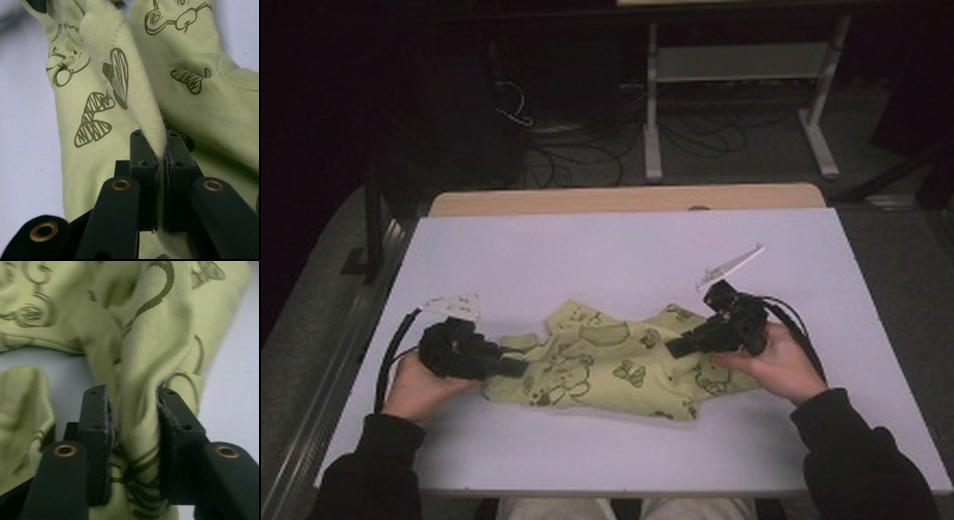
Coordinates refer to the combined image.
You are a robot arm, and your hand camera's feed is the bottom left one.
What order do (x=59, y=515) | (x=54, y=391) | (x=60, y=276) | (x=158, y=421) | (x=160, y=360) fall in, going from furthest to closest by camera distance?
(x=60, y=276)
(x=54, y=391)
(x=160, y=360)
(x=158, y=421)
(x=59, y=515)

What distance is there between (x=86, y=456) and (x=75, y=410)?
91 mm

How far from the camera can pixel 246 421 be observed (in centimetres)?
20.8

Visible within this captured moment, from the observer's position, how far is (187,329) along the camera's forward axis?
125 mm

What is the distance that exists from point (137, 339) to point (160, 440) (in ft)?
0.146

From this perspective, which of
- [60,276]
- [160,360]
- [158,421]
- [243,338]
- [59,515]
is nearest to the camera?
[59,515]

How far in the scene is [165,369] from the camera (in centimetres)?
11.0

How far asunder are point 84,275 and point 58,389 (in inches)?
3.58

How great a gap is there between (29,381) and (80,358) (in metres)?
0.049

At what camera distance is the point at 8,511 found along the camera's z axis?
0.059m

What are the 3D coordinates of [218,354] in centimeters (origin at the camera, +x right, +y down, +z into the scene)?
(7.4, -3.0, 23.5)

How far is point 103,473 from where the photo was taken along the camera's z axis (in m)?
0.079

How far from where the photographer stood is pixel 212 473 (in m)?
0.066

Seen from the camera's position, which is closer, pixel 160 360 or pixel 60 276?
pixel 160 360

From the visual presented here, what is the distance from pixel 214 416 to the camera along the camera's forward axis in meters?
0.199

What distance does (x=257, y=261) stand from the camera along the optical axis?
1.165 feet

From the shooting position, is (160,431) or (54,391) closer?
(160,431)

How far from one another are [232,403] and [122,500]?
0.150 meters

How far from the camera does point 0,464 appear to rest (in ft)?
0.356

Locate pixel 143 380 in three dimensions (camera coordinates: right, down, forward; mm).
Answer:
(5, -4, 107)

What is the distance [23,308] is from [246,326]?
20.8 cm

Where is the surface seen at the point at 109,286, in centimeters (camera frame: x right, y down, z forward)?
(-1.3, -6.5, 16.9)
